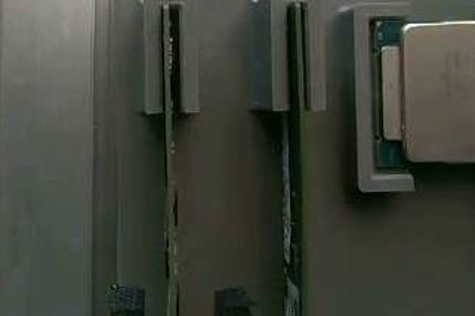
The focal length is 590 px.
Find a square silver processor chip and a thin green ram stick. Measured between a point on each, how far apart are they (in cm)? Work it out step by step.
Square silver processor chip: pixel (459, 92), depth ≈ 17.6 cm
Thin green ram stick: pixel (172, 173), depth ≈ 17.4 cm
Offset in the image plane ≈ 9.0 cm
Depth offset = 17.6 − 17.4 = 0.2 cm
Straight-line distance = √(offset in the image plane² + depth offset²) = √(9.0² + 0.2²) = 9.0 cm
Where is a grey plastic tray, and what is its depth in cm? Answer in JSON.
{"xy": [450, 290], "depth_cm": 18.8}
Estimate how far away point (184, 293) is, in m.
0.186
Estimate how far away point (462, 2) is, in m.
0.191
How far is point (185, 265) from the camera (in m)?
0.186
